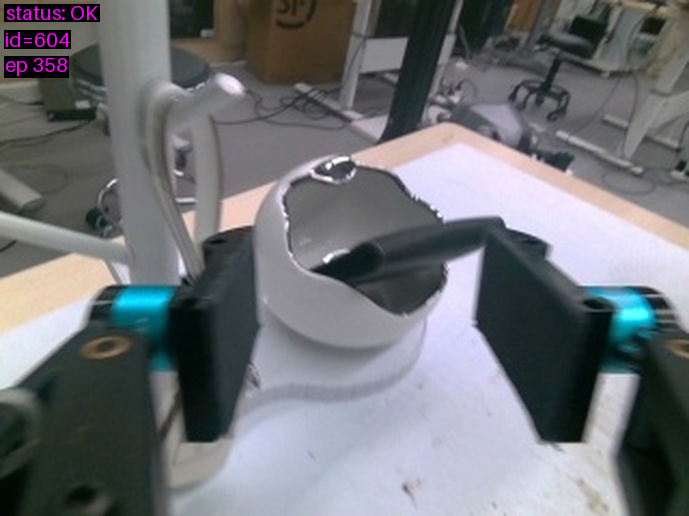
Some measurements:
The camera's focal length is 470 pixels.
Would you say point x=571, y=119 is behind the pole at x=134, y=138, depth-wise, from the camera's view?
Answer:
yes
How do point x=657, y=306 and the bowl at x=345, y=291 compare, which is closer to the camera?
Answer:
point x=657, y=306
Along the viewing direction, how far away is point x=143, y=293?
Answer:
8.2 cm
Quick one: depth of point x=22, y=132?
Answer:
170.3 cm
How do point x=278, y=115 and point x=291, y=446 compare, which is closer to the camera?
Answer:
point x=291, y=446
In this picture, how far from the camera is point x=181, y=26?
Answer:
240.8 cm
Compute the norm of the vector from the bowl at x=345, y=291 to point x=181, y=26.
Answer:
262.1 cm
